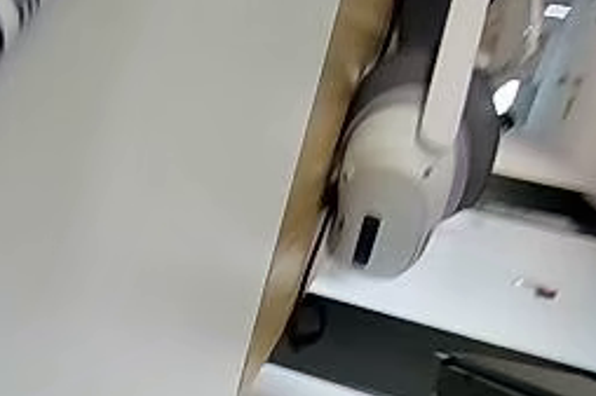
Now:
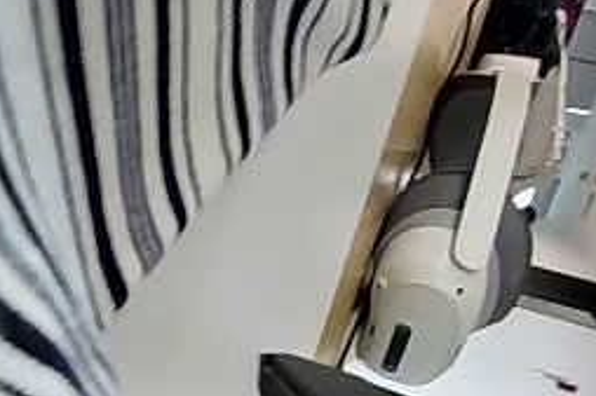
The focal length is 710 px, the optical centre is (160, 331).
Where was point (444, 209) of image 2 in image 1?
[410, 86]
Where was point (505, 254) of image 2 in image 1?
[474, 130]
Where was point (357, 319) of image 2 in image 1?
[326, 218]
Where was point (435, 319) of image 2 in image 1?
[402, 206]
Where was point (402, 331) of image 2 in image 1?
[370, 223]
